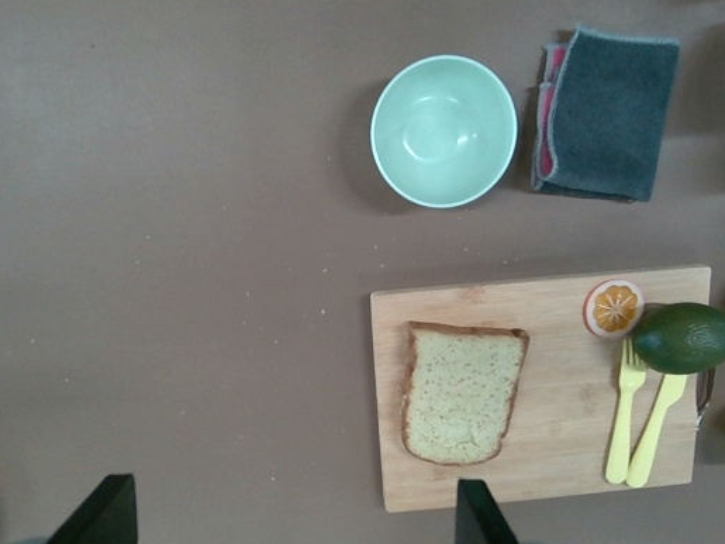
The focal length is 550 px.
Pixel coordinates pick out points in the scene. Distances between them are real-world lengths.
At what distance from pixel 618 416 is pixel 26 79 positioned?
0.64m

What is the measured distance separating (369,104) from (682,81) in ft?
0.93

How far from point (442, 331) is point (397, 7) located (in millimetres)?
289

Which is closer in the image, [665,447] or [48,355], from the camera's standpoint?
[48,355]

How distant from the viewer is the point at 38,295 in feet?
1.66

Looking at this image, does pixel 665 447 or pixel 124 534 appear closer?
pixel 124 534

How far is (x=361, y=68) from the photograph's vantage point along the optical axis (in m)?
0.49

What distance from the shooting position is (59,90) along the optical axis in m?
0.47

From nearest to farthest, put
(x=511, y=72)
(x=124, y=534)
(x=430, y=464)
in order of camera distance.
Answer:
(x=124, y=534) < (x=511, y=72) < (x=430, y=464)

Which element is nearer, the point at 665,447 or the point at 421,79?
the point at 421,79

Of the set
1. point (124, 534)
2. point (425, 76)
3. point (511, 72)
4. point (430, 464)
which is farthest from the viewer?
point (430, 464)

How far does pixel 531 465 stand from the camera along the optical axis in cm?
56.7

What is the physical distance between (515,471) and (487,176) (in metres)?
0.31

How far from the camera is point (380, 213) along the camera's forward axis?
51.3 centimetres

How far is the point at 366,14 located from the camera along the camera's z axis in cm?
47.7

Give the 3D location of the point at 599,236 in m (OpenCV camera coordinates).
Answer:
(0.226, -0.034, 0.532)

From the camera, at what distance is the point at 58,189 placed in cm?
48.6

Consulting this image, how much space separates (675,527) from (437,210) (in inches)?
17.73

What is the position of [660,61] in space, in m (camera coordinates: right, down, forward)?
(0.259, -0.183, 0.489)

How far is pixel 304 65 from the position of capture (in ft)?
1.58

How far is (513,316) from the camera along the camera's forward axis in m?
0.53

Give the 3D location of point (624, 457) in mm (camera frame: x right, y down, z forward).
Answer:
(271, 192, 566)

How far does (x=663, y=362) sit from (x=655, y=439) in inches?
4.50
